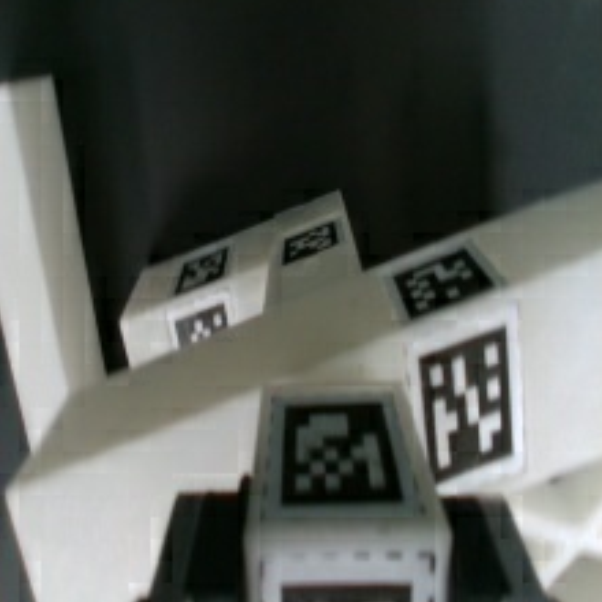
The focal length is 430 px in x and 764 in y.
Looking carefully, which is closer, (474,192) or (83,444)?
(83,444)

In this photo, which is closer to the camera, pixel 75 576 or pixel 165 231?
pixel 75 576

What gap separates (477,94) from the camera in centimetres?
18.5

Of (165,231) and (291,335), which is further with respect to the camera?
(165,231)

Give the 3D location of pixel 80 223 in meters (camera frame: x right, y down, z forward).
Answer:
(-0.098, -0.020, 0.195)

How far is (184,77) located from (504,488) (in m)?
0.149

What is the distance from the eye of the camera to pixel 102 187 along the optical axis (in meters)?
0.192

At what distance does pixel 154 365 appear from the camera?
0.401ft

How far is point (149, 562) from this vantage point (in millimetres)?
105

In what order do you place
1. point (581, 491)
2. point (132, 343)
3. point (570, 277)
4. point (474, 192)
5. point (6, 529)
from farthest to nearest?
point (6, 529)
point (474, 192)
point (132, 343)
point (581, 491)
point (570, 277)

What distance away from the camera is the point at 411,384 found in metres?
0.098

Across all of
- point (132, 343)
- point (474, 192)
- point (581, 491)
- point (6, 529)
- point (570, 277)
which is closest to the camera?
point (570, 277)

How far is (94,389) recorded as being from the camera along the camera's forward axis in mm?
123

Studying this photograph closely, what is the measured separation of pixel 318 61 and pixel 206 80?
0.048 m

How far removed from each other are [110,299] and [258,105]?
0.279 ft

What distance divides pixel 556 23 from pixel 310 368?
6.03 inches

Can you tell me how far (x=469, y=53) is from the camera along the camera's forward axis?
0.182 meters

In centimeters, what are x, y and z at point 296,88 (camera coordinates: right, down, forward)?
(-0.2, -5.1, 18.5)

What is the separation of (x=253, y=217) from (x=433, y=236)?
0.082m

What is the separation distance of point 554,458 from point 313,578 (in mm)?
69

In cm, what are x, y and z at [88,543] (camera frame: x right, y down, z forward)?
(-5.0, 3.2, 10.4)

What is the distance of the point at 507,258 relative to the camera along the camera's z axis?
0.104 m

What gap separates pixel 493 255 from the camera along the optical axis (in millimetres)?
107
